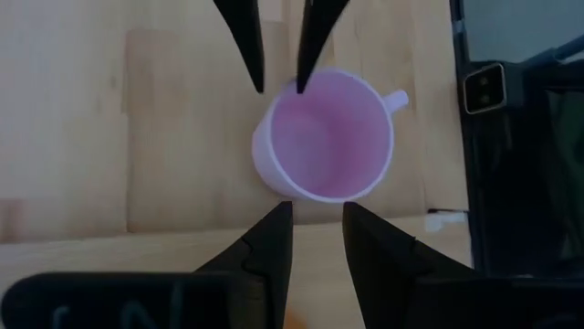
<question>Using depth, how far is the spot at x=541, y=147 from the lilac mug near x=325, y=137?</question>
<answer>0.567 m.</answer>
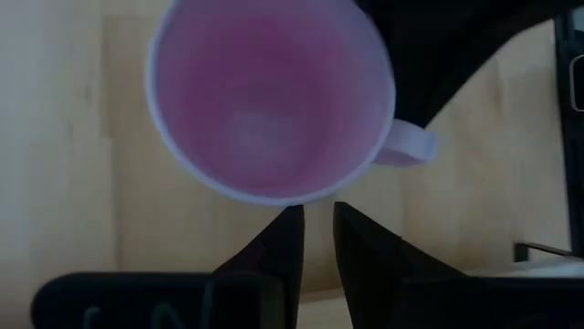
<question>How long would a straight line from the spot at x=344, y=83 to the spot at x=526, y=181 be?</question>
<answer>0.201 m.</answer>
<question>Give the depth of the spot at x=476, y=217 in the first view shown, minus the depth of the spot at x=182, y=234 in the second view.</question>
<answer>0.143 m.</answer>
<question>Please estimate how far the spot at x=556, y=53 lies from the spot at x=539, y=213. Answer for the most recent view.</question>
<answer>0.132 m.</answer>
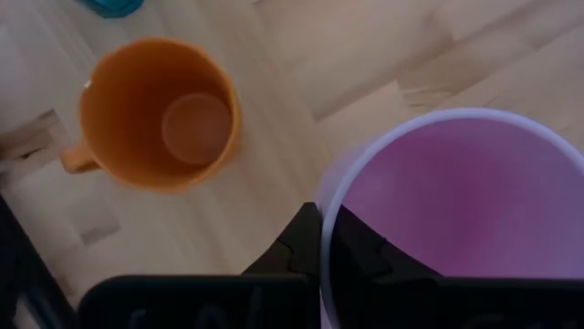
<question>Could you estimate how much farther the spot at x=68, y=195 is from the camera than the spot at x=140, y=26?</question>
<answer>0.043 m.</answer>
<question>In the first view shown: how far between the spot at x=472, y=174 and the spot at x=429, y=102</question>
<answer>0.093 m.</answer>
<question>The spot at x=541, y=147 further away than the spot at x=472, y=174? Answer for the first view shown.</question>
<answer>Yep.</answer>
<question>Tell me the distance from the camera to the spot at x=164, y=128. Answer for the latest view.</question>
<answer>0.259 m.</answer>
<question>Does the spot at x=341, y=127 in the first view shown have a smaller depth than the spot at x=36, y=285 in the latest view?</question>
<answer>Yep.</answer>
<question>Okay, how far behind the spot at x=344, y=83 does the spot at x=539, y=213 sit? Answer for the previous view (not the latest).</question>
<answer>0.108 m.</answer>
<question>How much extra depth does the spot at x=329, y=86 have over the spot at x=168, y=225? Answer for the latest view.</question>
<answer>0.046 m.</answer>
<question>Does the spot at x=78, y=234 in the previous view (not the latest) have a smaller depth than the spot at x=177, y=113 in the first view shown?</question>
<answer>Yep.</answer>
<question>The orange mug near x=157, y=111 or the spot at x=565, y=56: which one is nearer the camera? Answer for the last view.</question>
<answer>The orange mug near x=157, y=111.</answer>
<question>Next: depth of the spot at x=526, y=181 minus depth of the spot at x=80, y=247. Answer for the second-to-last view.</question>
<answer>0.065 m.</answer>
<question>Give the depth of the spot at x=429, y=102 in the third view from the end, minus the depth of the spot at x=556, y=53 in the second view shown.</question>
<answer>0.078 m.</answer>
